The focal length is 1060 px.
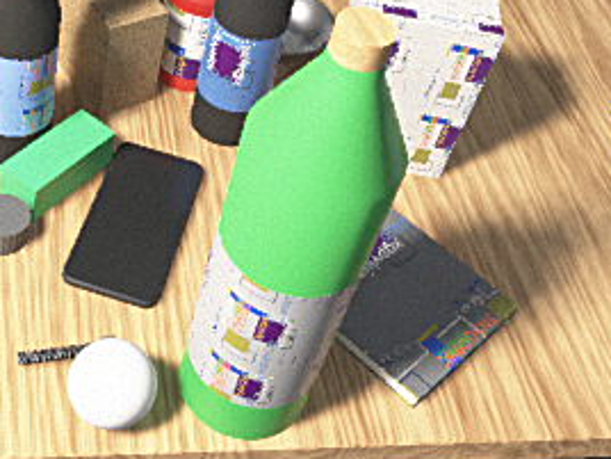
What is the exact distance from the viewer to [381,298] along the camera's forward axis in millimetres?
797

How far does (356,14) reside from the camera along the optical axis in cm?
51.2

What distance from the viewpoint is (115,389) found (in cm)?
64.7

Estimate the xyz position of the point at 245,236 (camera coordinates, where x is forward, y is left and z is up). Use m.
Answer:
(0.577, 0.033, -0.004)

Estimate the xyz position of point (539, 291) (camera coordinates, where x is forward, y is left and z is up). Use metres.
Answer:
(0.856, -0.177, -0.046)

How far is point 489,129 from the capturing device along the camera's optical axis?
971 millimetres

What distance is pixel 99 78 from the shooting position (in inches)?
33.10

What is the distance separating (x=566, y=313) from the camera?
2.780 ft

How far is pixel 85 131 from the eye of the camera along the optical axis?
0.804m

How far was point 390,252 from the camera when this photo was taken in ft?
2.720

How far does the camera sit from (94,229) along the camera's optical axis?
777 millimetres
